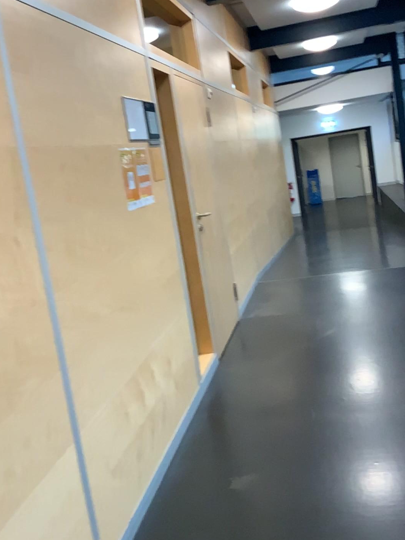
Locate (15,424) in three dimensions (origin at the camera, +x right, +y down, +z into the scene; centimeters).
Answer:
(-53, 44, 179)

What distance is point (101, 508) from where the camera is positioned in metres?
2.31

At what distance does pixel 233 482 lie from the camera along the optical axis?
2.72 metres

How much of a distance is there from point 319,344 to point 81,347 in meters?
2.36

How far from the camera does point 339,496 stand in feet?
8.12

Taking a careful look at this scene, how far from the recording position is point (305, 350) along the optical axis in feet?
13.8

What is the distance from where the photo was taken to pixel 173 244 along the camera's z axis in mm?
3769

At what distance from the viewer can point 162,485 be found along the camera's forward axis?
110 inches

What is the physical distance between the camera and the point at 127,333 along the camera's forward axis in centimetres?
277

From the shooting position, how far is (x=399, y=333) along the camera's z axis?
165 inches

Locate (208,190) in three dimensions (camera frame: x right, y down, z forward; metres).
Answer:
(0.04, -0.63, 4.81)

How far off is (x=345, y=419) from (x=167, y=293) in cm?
118

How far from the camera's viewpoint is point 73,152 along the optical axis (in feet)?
7.86

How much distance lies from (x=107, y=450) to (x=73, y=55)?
5.23 ft

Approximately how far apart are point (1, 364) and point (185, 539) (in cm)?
110

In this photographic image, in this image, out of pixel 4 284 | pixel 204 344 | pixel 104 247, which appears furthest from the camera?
pixel 204 344

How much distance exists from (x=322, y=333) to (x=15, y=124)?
3.09 meters

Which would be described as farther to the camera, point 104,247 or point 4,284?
point 104,247

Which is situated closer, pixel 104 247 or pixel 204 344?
pixel 104 247

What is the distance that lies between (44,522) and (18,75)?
1.40 metres

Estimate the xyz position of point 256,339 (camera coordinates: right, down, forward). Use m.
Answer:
(0.41, 0.52, 4.63)

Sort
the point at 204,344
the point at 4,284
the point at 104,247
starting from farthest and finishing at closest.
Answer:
1. the point at 204,344
2. the point at 104,247
3. the point at 4,284

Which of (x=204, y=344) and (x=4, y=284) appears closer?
(x=4, y=284)
